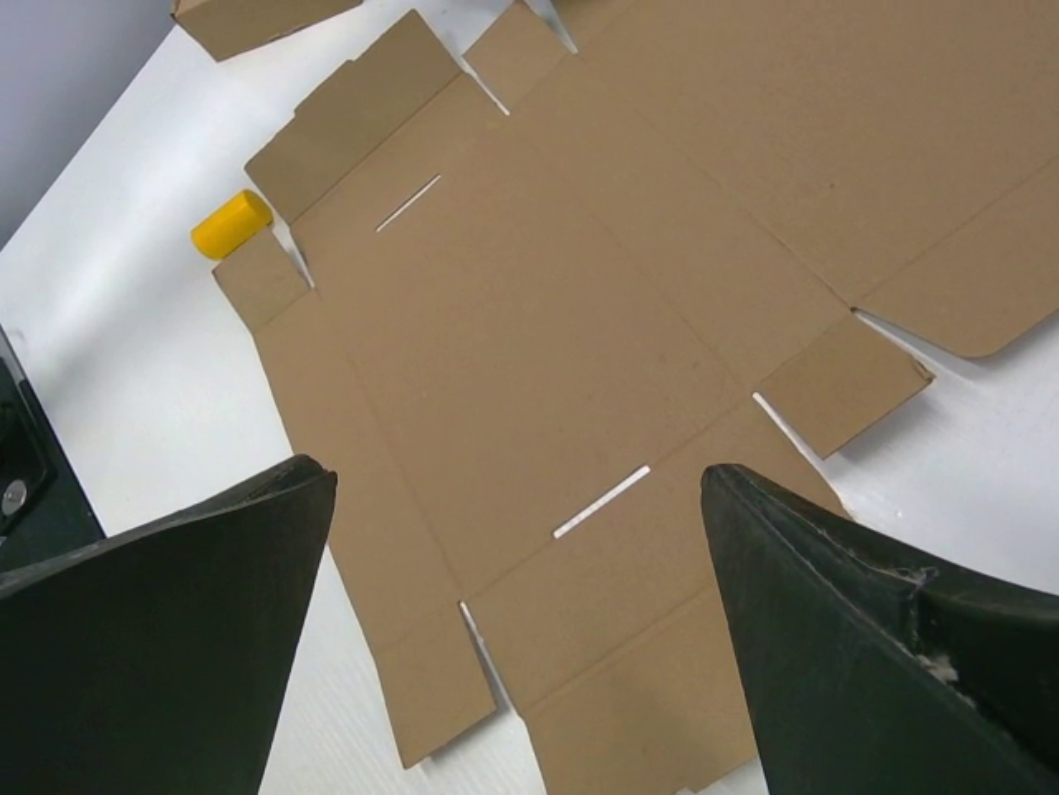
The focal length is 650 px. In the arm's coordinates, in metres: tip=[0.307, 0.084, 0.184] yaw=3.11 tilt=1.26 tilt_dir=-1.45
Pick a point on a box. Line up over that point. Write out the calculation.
Box: at (556, 298)
Going straight down, the gripper lands at: (677, 557)
Offset right in the picture ≈ -0.059 m
Offset up in the picture ≈ 0.149 m
Picture right, in the arm's axes = (cos(yaw), sin(yaw)) = (cos(3.11), sin(3.11)) = (-1.000, 0.032)
Picture up, in the arm's axes = (-sin(yaw), cos(yaw)) = (-0.032, -1.000)
Move = offset right * picture right + offset up * picture up = -0.059 * (-1.000, 0.032) + 0.149 * (-0.032, -1.000) = (0.054, -0.151) m
Goal = tip + move = (0.307, 0.084) + (0.054, -0.151) = (0.361, -0.067) m
Distance to move = sqrt(0.054^2 + (-0.151)^2) = 0.160 m
Lined up before moving (within 0.02 m)? 0.160 >= 0.02, so no
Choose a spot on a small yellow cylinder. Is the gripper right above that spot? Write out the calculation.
Small yellow cylinder: at (244, 214)
Going straight down, the gripper lands at: (677, 557)
Offset right in the picture ≈ -0.299 m
Offset up in the picture ≈ 0.261 m
Picture right, in the arm's axes = (cos(yaw), sin(yaw)) = (cos(3.11), sin(3.11)) = (-1.000, 0.032)
Picture up, in the arm's axes = (-sin(yaw), cos(yaw)) = (-0.032, -1.000)
Move = offset right * picture right + offset up * picture up = -0.299 * (-1.000, 0.032) + 0.261 * (-0.032, -1.000) = (0.291, -0.271) m
Goal = tip + move = (0.307, 0.084) + (0.291, -0.271) = (0.598, -0.187) m
Distance to move = sqrt(0.291^2 + (-0.271)^2) = 0.398 m
Lined up (within 0.02 m)? 0.398 >= 0.02, so no
